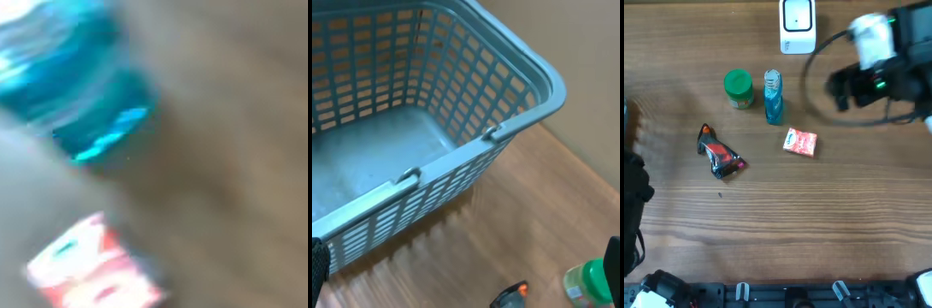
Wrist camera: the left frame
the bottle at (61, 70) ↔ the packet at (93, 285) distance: 139 millimetres
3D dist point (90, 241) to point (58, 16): 143 millimetres
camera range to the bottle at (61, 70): 240 millimetres
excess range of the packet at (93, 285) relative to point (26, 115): 58 millimetres
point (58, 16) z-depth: 235 millimetres
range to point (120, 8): 386 millimetres
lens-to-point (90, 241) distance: 320 millimetres
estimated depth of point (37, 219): 361 millimetres
